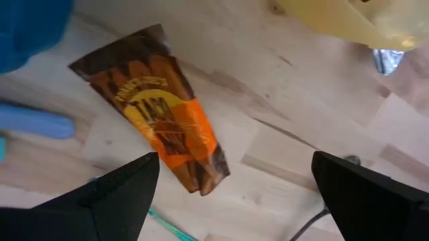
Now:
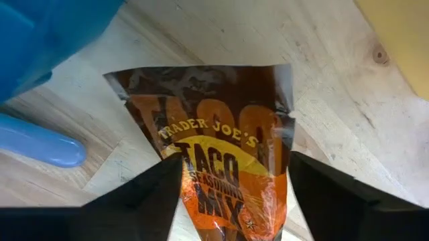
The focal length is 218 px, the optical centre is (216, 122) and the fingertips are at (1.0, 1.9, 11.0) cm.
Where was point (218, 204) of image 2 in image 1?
[176, 143]
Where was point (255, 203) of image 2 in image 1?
[189, 129]
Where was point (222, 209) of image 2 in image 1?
[180, 146]
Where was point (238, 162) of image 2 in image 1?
[166, 101]
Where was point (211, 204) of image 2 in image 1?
[173, 146]
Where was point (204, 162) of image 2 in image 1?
[153, 111]
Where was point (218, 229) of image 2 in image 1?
[183, 163]
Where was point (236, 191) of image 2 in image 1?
[177, 126]
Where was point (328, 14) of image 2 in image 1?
out of view
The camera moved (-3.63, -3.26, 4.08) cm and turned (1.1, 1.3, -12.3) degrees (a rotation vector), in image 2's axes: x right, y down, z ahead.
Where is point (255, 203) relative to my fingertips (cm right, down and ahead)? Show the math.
Same point in image 1: (189, 129)
Lens distortion: small
Corrected for the turn = (189, 129) rotated by (-1.1, -1.3, 12.3) degrees = (183, 127)
Disparity in y = 127 - 203 = -76 px
Pixels from centre = 127 - 122 = 5 px
Depth = (focal length * move down - pixels from centre * move ahead) / disparity = (218 * (-3.26) - 5 * 4.08) / (-76) = (-710.68 - 20.4) / (-76) = -731.08 / (-76) = 9.6 cm
Right of the camera = (x - centre x) * depth / focal length = (255 - 216) * 9.6 / 218 = 1.7 cm
Down from the camera = (y - centre y) * depth / focal length = (203 - 122) * 9.6 / 218 = 3.6 cm
From the fingertips = (right, down, depth) - fingertips = (1.7, 3.6, 9.6) - (1.0, 1.9, 11.0) = (0.7, 1.7, -1.4) cm
If I closed now, would that point be between the fingertips? maybe
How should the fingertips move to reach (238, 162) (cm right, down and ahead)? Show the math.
Same point in image 1: (166, 101)
Lens distortion: small
Corrected for the turn = (166, 101) rotated by (-1.1, -1.3, 12.3) degrees = (166, 94)
Disparity in x = 166 - 238 = -72 px
Pixels from centre = 166 - 216 = -50 px
Depth = (focal length * move right - pixels from centre * move ahead) / disparity = (218 * (-3.63) - (-50) * 4.08) / (-72) = (-791.34 - (-204)) / (-72) = -587.34 / (-72) = 8.2 cm
Right of the camera = (x - centre x) * depth / focal length = (238 - 216) * 8.2 / 218 = 0.8 cm
Down from the camera = (y - centre y) * depth / focal length = (162 - 122) * 8.2 / 218 = 1.5 cm
From the fingertips = (right, down, depth) - fingertips = (0.8, 1.5, 8.2) - (1.0, 1.9, 11.0) = (-0.2, -0.4, -2.8) cm
If I closed now, would that point be between the fingertips? maybe
